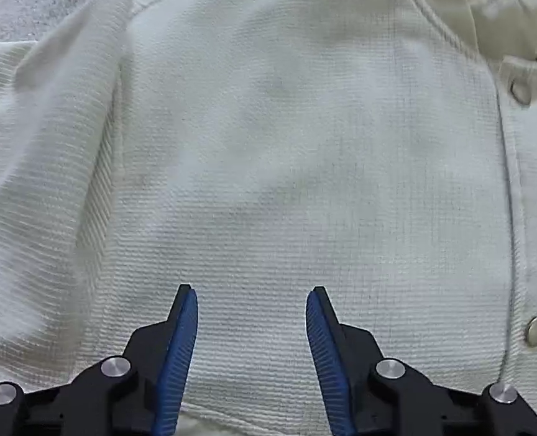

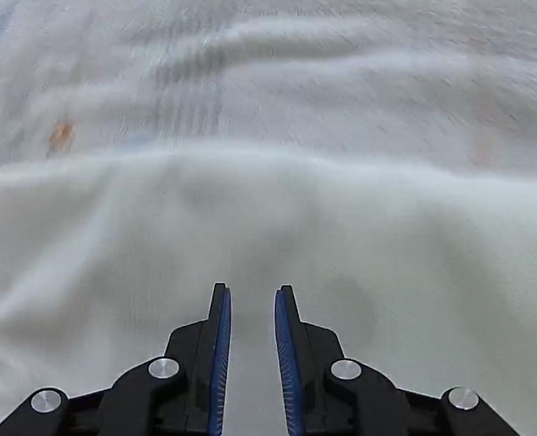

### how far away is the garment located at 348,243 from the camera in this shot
~23.1 centimeters

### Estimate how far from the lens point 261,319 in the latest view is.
~23.7 centimeters

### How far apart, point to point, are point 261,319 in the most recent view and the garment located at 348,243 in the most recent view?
~7.2 centimeters

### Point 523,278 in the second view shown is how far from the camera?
~20.4 centimeters

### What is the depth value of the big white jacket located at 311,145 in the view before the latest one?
~20.4 centimeters

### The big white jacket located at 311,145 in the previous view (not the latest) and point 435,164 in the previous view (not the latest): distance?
~7.2 centimeters

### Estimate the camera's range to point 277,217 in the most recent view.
~24.0 centimeters

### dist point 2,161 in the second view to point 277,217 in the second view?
~33.3 centimeters

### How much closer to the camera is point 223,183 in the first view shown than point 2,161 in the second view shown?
15.3 centimeters

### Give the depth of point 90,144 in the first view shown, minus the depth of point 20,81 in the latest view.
-15.5 centimeters

